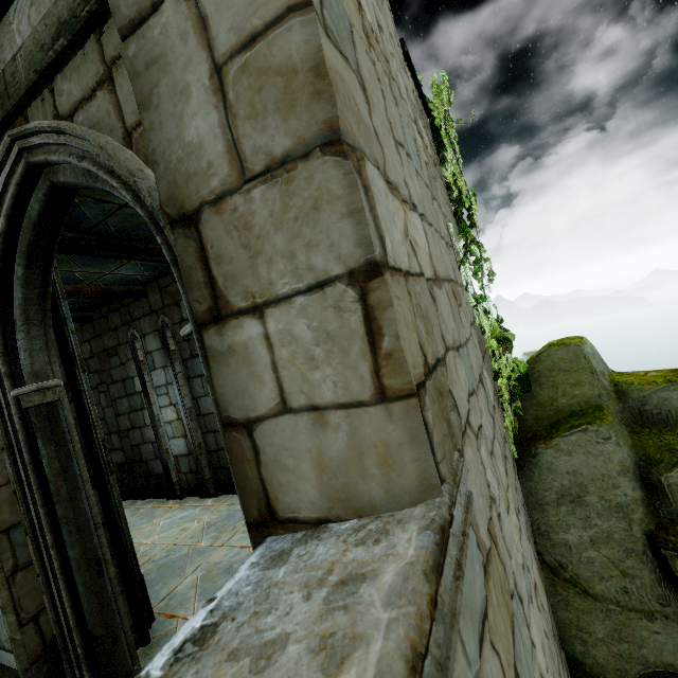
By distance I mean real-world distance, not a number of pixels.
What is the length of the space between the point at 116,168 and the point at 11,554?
10.1 feet

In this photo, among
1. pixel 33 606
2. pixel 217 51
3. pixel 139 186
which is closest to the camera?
pixel 217 51

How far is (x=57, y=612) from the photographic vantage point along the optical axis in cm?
252

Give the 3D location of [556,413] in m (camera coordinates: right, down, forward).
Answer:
(2.22, 0.76, 3.46)

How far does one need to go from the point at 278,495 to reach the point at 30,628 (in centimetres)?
319

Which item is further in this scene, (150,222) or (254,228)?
(150,222)

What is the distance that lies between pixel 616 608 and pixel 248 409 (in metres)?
3.78

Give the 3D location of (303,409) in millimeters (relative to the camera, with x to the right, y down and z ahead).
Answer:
(-110, 218, 1048)

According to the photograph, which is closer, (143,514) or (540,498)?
(540,498)

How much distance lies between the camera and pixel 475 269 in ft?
16.0

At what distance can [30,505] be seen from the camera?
252cm

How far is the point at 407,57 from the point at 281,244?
3.77 m

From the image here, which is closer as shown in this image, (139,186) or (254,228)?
(254,228)

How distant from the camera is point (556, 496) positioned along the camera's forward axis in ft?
10.4

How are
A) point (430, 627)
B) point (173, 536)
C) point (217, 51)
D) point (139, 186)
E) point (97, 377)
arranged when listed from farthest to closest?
point (97, 377)
point (173, 536)
point (139, 186)
point (217, 51)
point (430, 627)

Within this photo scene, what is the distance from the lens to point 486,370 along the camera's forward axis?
10.6ft

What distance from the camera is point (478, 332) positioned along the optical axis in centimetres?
341

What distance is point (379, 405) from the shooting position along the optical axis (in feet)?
3.08

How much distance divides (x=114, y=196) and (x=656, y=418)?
569cm

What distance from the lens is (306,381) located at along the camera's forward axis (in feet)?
3.36

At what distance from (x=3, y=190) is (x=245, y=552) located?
4.28 metres

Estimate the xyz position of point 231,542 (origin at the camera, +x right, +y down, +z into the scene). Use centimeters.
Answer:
(-145, 274, 456)

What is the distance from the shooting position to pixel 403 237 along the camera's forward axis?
1247mm
